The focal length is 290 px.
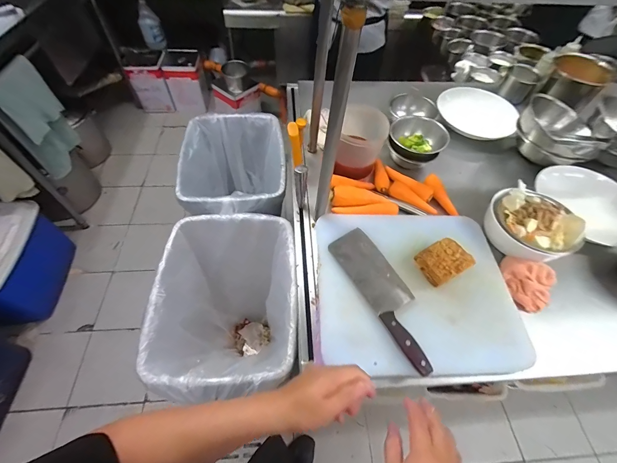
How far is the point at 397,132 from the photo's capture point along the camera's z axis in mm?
817

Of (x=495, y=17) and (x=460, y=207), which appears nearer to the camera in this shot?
(x=460, y=207)

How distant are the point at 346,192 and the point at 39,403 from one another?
4.837ft

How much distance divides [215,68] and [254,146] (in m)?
1.276

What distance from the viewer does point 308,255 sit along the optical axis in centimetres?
64.4

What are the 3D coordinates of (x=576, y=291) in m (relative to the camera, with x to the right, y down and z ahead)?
(0.649, 0.145, 0.693)

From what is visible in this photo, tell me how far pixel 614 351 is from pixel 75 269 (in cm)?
204.9

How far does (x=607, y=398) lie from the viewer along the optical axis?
120.6 centimetres

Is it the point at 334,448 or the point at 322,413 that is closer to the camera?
the point at 322,413

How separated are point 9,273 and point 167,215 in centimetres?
72.4

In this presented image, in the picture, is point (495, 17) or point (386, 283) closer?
point (386, 283)

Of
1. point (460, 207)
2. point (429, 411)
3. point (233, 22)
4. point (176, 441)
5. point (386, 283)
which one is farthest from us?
point (233, 22)

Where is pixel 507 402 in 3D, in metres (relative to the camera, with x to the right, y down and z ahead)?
(0.840, 0.721, 1.208)

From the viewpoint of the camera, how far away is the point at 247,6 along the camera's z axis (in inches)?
60.62

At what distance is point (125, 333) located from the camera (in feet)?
4.445

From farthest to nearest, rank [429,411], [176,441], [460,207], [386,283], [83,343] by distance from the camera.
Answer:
[83,343] > [460,207] > [386,283] > [429,411] > [176,441]

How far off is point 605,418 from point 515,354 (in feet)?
3.734

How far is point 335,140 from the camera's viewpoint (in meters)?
0.495

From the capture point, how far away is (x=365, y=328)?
1.735ft

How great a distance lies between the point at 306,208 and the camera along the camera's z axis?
70.8 cm

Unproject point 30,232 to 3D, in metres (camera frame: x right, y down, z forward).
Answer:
(-1.168, 0.003, 1.200)

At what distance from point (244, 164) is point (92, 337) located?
1.052 m

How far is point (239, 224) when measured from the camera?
2.984ft
